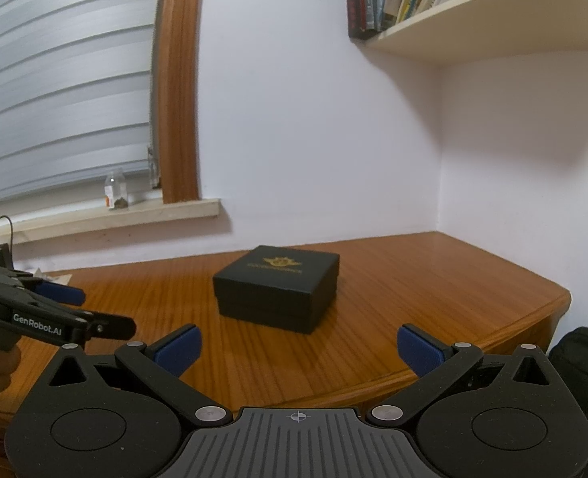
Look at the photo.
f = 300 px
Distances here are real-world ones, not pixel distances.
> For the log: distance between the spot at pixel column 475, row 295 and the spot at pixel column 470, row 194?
~328 millimeters
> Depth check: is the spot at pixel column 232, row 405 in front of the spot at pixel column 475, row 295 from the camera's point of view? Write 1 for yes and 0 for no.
1
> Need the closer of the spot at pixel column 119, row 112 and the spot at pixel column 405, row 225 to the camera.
the spot at pixel column 119, row 112
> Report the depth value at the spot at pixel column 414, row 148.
~675 millimeters
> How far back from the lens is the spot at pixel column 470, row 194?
~627 millimeters
